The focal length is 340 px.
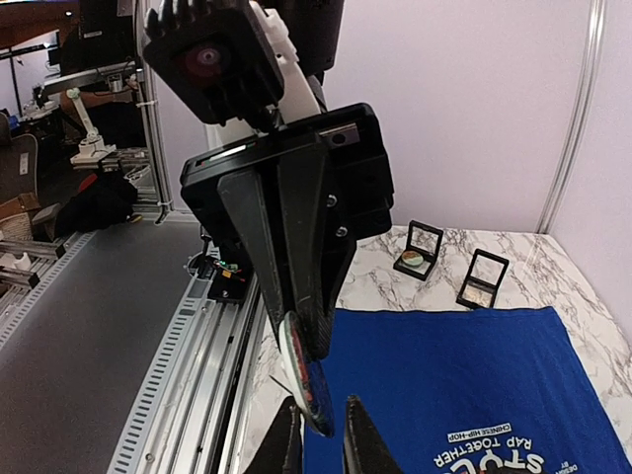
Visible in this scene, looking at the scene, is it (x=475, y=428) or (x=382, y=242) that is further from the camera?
(x=382, y=242)

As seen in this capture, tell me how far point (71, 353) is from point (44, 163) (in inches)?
135.11

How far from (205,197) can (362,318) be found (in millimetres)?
424

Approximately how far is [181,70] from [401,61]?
2.107ft

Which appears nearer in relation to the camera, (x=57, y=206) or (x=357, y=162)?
(x=357, y=162)

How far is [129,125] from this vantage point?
1.162 meters

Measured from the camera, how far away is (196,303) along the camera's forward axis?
563 mm

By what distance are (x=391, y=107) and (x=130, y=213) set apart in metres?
0.685

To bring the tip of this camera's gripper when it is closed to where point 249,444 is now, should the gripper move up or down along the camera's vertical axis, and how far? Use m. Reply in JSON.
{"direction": "down", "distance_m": 0.198}

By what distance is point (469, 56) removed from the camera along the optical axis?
594 mm

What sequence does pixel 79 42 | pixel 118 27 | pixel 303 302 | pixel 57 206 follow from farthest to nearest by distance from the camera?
pixel 57 206 → pixel 118 27 → pixel 79 42 → pixel 303 302

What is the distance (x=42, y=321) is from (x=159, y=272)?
0.269 m

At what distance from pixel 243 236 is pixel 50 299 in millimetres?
669

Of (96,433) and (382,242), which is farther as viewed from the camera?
(382,242)

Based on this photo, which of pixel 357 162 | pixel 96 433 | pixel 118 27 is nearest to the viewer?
pixel 357 162

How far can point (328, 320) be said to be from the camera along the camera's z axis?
0.408 ft

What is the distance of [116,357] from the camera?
447 millimetres

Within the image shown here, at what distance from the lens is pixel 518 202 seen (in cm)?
77.2

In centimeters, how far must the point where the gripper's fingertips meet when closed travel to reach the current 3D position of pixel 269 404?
35.1

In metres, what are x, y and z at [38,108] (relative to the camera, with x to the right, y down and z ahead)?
(-2.614, -1.193, 2.240)

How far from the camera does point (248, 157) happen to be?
0.144 meters

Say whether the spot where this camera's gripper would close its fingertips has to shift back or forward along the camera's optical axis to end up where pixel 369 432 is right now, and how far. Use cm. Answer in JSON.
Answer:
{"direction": "back", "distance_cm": 2.3}

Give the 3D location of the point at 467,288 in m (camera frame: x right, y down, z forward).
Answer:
(0.283, 0.100, 0.587)

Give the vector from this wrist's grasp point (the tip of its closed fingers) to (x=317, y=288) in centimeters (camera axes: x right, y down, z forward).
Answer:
(-0.1, -3.4, 2.6)

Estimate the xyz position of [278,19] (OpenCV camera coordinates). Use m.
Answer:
(-0.015, -0.086, 0.114)

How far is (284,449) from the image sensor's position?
6.5cm

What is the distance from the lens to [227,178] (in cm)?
13.9
